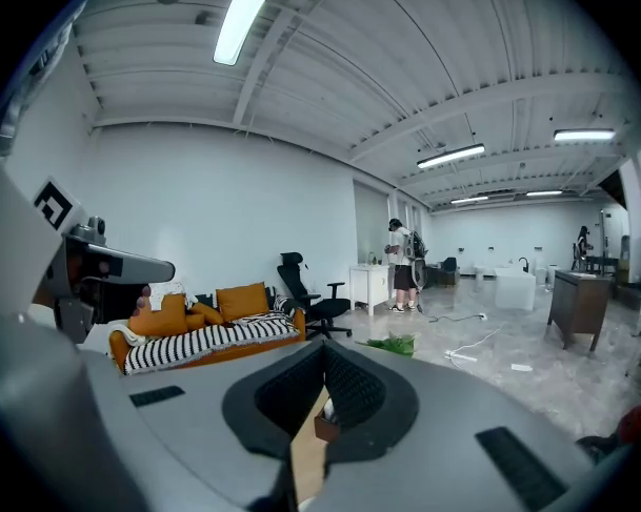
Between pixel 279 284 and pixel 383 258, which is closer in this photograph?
pixel 279 284

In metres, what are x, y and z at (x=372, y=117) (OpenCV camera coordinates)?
(0.707, -1.951, 1.760)

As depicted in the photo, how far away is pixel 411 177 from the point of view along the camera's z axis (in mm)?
3457

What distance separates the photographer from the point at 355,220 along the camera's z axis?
9.575ft

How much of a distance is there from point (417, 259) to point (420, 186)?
294.1cm

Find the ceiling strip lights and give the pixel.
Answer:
(237, 27)

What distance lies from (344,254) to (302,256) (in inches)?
32.72

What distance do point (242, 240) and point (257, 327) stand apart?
3.290ft

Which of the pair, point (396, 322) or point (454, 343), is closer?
point (454, 343)

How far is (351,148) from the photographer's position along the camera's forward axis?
2551 millimetres

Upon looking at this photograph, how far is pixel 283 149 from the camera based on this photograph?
6.846 ft

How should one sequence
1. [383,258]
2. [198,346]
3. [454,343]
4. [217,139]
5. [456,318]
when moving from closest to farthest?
[198,346], [454,343], [217,139], [456,318], [383,258]

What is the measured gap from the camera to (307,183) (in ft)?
7.602

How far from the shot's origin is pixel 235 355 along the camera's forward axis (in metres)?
1.069

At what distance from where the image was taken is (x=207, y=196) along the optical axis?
60.16 inches

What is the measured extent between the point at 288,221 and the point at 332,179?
117.6cm

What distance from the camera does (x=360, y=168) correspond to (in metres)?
2.874

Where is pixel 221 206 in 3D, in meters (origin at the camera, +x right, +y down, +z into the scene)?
(-1.131, -0.572, 1.619)
